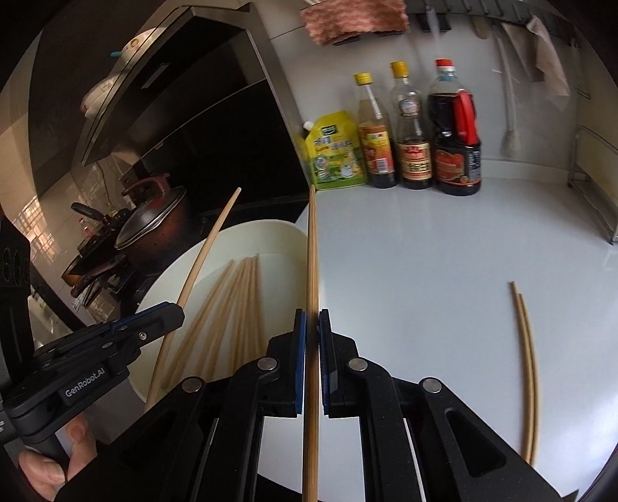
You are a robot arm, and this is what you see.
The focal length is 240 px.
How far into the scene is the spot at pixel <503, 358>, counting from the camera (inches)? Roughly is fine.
7

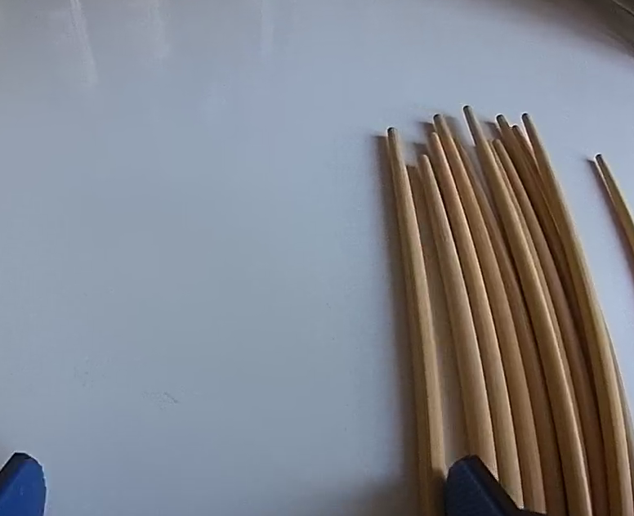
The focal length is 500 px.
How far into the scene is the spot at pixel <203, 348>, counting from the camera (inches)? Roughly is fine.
5

